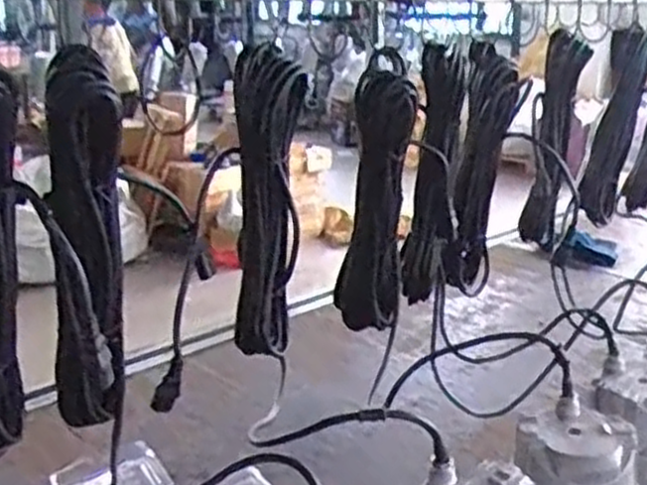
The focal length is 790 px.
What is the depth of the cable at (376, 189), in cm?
103.5
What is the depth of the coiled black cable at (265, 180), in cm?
86.0
